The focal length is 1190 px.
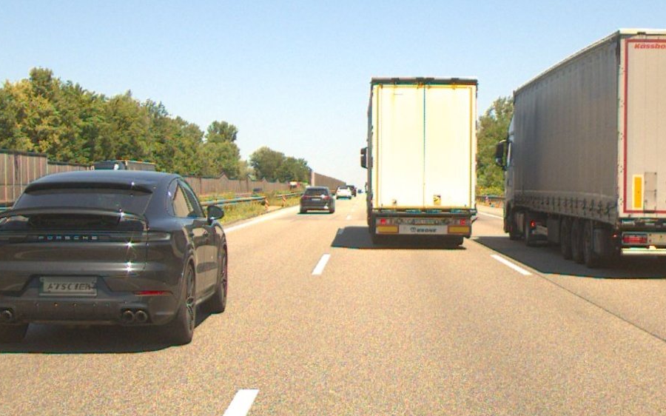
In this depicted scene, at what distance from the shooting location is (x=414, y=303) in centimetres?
1568

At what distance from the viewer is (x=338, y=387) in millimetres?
9227

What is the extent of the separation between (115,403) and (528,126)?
75.3ft

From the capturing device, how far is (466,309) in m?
14.8

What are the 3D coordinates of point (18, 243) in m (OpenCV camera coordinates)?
(-2.34, 0.25, 8.99)

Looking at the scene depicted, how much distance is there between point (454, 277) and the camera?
20.0m

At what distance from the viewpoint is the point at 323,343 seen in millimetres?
11706

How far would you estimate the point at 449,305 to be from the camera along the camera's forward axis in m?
15.4

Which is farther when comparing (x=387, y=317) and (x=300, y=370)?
(x=387, y=317)

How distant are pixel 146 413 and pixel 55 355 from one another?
3.18m

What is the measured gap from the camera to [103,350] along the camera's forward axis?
9537mm

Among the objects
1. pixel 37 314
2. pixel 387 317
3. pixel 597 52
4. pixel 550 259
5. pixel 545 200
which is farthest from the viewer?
pixel 545 200

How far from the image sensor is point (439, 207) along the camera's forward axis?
91.6ft

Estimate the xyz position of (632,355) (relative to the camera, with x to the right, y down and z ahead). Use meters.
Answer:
(2.71, 1.28, 10.80)

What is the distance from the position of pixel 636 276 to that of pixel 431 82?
30.3 ft

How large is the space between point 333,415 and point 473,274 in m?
12.8

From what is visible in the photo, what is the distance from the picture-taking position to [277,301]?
1596cm

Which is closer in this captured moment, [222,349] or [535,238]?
[222,349]

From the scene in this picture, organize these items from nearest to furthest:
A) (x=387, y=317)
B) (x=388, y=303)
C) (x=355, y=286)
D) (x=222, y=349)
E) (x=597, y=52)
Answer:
(x=222, y=349), (x=387, y=317), (x=388, y=303), (x=355, y=286), (x=597, y=52)

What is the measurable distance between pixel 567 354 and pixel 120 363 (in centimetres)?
407

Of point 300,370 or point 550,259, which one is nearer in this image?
point 300,370

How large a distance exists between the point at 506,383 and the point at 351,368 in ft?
4.62

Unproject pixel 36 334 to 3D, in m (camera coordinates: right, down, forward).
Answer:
(-2.22, 0.90, 9.02)
